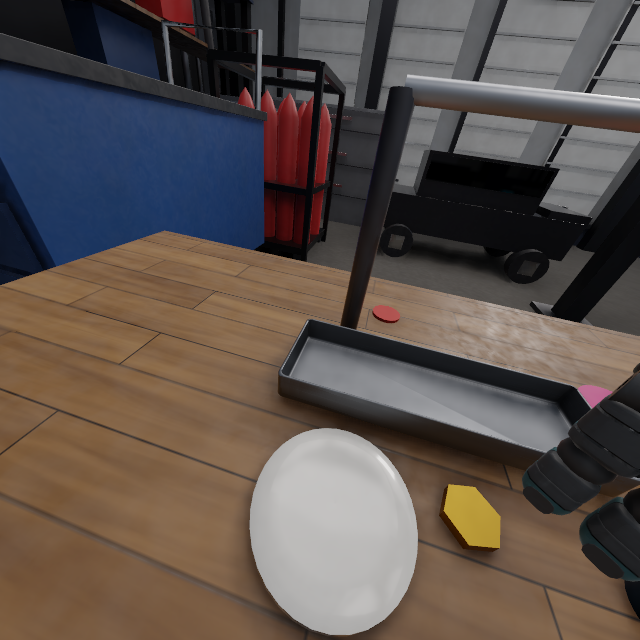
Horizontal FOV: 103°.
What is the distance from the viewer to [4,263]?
2.804 feet

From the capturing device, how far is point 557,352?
1.947ft

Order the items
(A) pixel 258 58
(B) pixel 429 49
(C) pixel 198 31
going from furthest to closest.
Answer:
(B) pixel 429 49 > (C) pixel 198 31 > (A) pixel 258 58

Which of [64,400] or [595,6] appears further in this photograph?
[595,6]

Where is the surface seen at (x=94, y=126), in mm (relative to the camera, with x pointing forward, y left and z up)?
(848, 757, 649)

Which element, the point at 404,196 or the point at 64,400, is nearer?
the point at 64,400

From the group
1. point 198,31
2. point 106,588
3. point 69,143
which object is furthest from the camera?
point 198,31

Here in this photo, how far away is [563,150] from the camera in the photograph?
15.454ft

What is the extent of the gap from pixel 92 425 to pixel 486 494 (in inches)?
20.15

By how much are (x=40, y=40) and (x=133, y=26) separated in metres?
0.853

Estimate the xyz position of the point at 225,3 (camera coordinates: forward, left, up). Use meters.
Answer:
(3.897, 1.457, 4.880)

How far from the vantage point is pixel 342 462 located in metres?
0.310

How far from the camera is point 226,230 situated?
1.725 meters

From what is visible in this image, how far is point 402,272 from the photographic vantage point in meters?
3.090

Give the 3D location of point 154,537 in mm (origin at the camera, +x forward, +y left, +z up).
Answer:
(248, 163, -214)

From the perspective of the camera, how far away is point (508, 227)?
3.022 metres

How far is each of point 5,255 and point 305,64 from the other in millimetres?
2301

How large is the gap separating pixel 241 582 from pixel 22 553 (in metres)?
0.200

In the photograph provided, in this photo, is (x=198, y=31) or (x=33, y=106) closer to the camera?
(x=33, y=106)

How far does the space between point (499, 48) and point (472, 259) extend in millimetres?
3738

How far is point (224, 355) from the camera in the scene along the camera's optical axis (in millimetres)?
456

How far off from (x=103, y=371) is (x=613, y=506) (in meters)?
0.555

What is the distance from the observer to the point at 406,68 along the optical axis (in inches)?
183.44
